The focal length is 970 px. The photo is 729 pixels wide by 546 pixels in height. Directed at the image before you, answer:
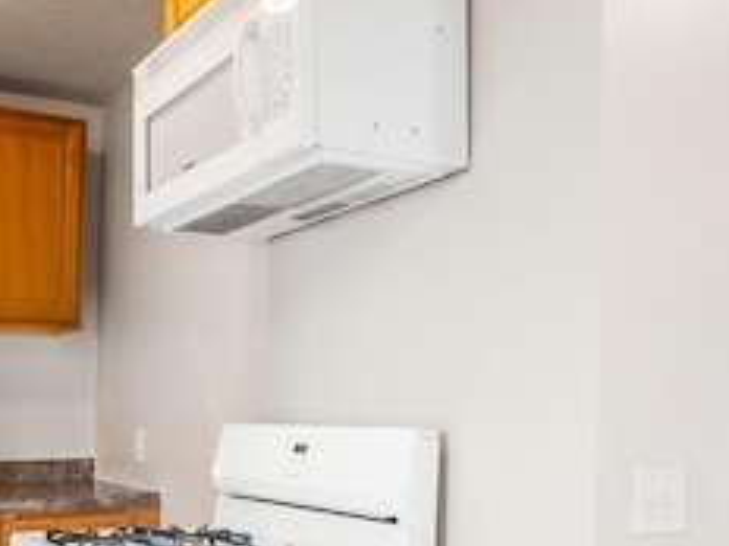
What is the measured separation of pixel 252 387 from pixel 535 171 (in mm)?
1118

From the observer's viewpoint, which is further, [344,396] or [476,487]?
[344,396]

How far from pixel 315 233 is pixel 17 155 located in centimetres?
145

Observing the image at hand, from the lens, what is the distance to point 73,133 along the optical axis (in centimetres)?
342

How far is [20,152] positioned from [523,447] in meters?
2.23

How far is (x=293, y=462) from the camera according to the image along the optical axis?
2205 mm

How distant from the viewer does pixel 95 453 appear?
3617 mm

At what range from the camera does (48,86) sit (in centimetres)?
357

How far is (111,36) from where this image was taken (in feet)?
10.3

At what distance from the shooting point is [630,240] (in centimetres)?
180

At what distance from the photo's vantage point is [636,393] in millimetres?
1778

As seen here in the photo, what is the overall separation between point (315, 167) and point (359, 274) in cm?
43

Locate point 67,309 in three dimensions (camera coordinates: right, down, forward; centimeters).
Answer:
(-106, 12, 334)

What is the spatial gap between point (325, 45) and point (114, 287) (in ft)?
6.56

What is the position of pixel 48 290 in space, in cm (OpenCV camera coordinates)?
(-112, 5, 330)

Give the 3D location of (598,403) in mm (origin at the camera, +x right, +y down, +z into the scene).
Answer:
(375, 224, 1718)

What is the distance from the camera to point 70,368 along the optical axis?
142 inches

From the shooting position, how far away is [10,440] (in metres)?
3.43

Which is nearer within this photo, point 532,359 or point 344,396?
point 532,359

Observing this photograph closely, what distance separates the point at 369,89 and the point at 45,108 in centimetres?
223
